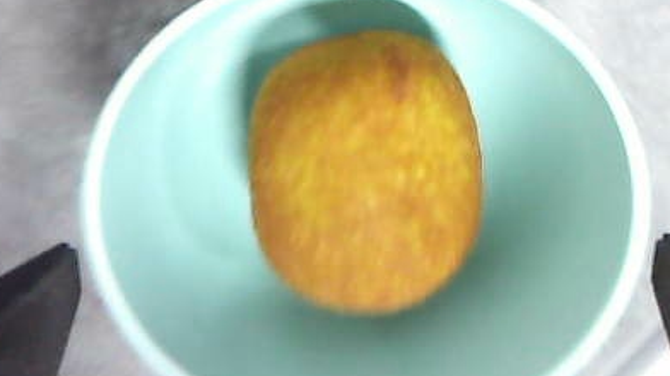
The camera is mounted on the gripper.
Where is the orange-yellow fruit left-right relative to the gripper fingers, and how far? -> left by 0.2 centimeters
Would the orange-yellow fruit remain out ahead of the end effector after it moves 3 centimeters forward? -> yes
